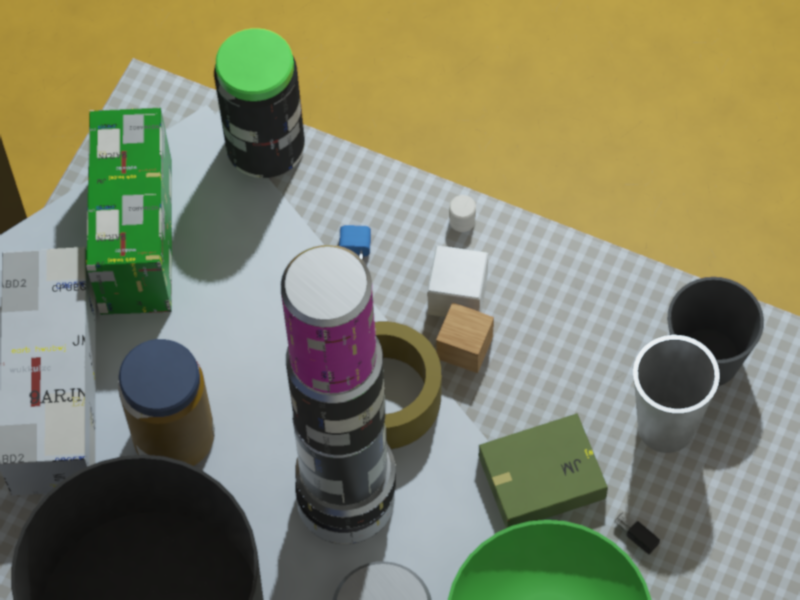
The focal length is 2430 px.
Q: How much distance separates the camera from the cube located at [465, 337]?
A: Roughly 7.0 feet from the viewpoint.
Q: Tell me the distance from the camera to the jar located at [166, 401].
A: Roughly 6.6 feet from the viewpoint.
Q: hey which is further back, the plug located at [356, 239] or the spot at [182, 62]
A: I think the spot at [182, 62].
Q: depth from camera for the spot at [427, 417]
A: I'd estimate 6.9 feet.
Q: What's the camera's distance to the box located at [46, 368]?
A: The box located at [46, 368] sits about 6.9 feet away.
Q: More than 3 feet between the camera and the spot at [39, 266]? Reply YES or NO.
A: YES.
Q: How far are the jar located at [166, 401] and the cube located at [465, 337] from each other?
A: About 0.9 feet, straight-line.
